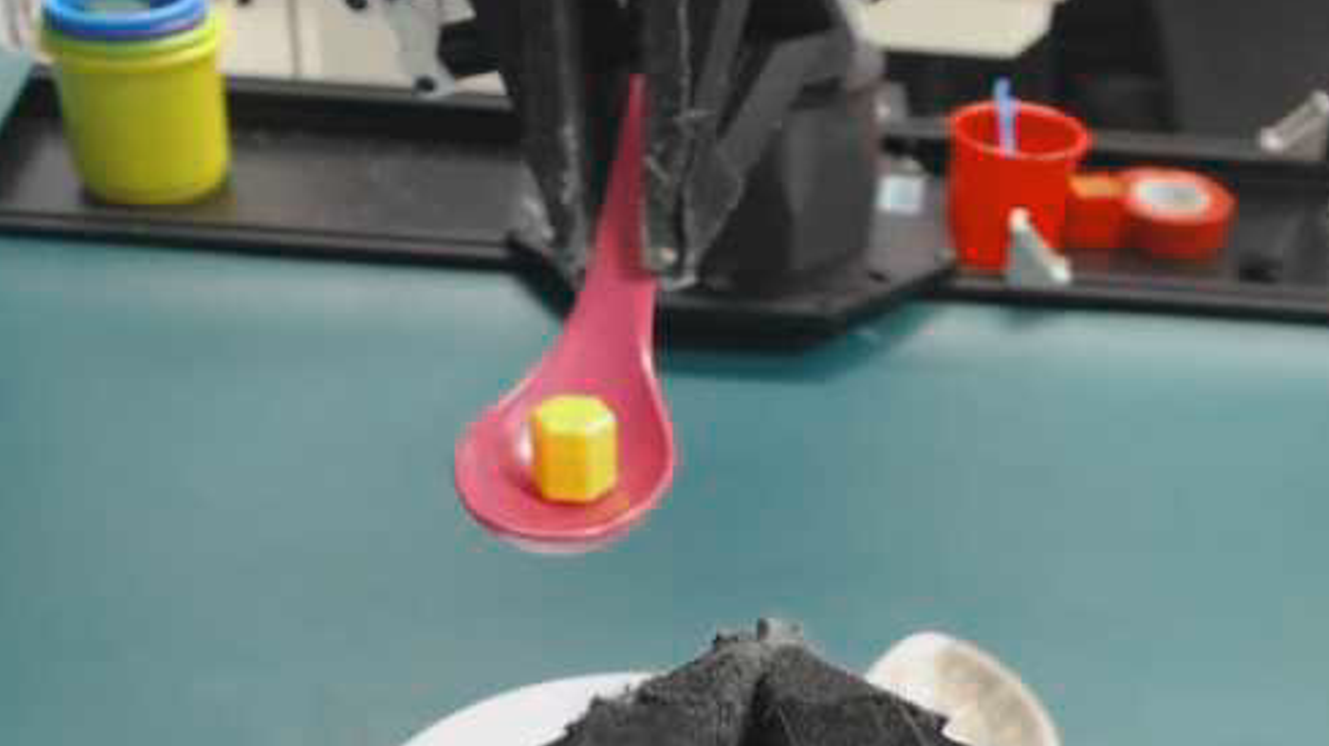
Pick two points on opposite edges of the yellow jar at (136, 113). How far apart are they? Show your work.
Physical span ≈ 6.7 cm
Endpoints: (65, 119), (225, 106)
Span in pixels = √((225 − 65)² + (119 − 106)²) = 161 px
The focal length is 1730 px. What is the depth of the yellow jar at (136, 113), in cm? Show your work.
Depth = focal length × physical span / span in pixels = 1730 × 6.7 / 161 = 72.0 cm
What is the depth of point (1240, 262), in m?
0.823
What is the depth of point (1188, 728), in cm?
54.3
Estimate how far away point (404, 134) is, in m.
0.854
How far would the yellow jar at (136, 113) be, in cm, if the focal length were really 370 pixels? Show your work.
Depth = focal length × physical span / span in pixels = 370 × 6.7 / 161 = 15.4 cm
